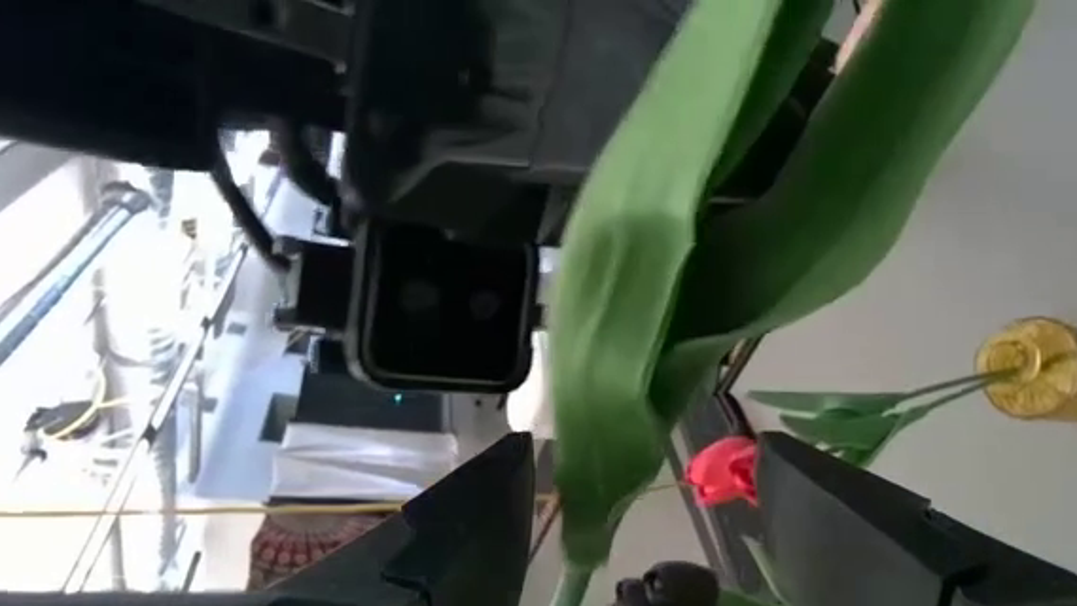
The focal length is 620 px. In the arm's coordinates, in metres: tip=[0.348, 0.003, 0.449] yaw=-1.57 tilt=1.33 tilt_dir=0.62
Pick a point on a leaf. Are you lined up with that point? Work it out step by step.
Leaf: pixel (869, 404)
Going straight down, the gripper lands: right of the image
Gap right in the image ≈ -0.148 m
Gap up in the image ≈ 0.124 m
Image right, in the arm's axes = (cos(yaw), sin(yaw)) = (cos(-1.57), sin(-1.57)) = (0.001, -1.000)
Image up, in the arm's axes = (-sin(yaw), cos(yaw)) = (1.000, 0.001)
Move = gap right × image right + gap up × image up = -0.148 × (0.001, -1.000) + 0.124 × (1.000, 0.001) = (0.124, 0.148) m
Goal = tip + move = (0.348, 0.003) + (0.124, 0.148) = (0.472, 0.151) m
Length of the move = √(0.124² + 0.148²) = 0.193 m
Lined up (within 0.02 m)? 0.193 ≥ 0.02, so no
